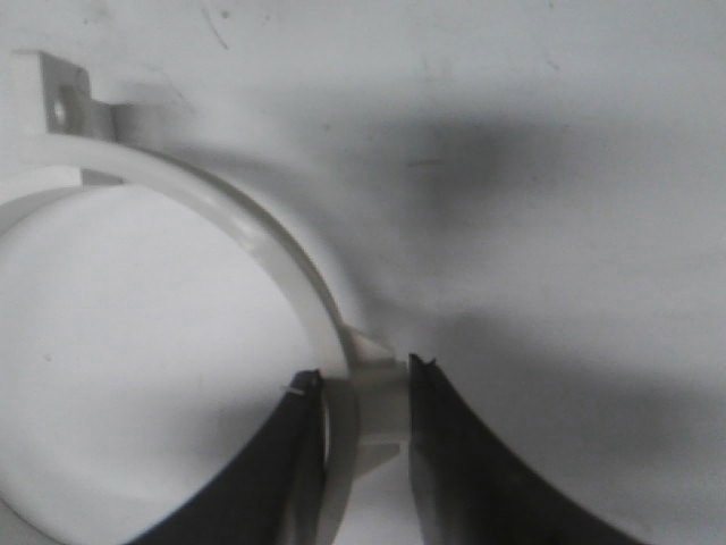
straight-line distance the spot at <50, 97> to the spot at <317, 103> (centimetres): 6.2
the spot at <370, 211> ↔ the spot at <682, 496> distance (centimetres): 12.0
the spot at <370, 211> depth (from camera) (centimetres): 15.2
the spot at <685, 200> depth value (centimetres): 15.1
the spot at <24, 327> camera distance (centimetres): 15.7
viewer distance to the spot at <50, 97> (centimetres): 11.9
